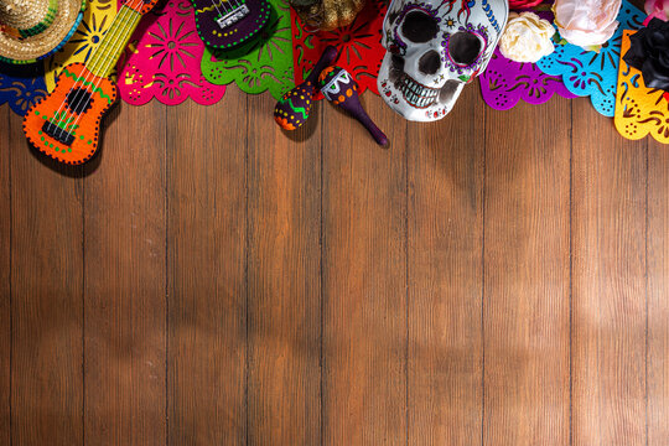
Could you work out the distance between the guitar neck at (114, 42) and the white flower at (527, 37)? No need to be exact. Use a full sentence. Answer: The distance of the guitar neck at (114, 42) from the white flower at (527, 37) is about 49 cm.
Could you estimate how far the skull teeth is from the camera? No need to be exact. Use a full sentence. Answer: Seen from the camera, the skull teeth lies at a depth of 58 cm.
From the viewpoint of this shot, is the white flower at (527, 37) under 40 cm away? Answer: No.
